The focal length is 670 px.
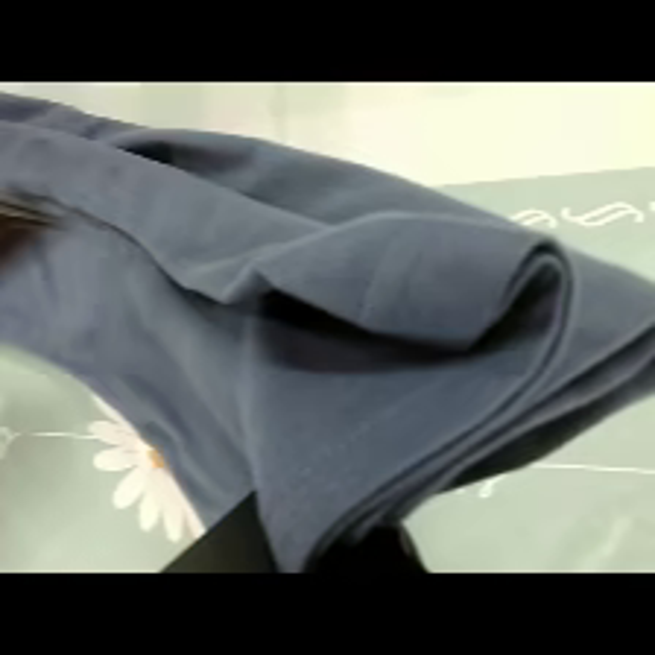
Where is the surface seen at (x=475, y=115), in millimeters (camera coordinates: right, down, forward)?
(90, -118, 317)

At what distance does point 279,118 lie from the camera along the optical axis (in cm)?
35.4

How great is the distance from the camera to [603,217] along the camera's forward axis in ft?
1.002

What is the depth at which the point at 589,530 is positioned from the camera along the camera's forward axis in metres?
0.334

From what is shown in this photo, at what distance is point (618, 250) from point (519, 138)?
68mm

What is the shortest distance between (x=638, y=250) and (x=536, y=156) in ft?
0.205

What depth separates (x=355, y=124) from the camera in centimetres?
34.0

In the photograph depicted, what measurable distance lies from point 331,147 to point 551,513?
8.57 inches

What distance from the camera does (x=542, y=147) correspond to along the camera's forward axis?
0.309 metres

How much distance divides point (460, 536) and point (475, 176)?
0.609ft

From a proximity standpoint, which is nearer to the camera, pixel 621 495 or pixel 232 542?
pixel 232 542

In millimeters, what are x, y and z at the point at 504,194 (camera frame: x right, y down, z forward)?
(104, -80, 318)

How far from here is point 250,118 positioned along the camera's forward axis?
1.182 feet

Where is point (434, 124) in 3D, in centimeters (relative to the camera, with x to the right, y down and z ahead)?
(7.3, -11.6, 32.5)

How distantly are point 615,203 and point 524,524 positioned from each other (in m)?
0.163

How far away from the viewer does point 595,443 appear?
32.7cm

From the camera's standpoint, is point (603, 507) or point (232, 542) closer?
point (232, 542)

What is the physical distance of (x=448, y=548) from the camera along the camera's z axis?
1.186 feet

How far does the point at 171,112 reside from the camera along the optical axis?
0.378 metres

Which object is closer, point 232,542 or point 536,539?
point 232,542

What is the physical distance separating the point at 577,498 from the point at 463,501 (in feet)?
0.182
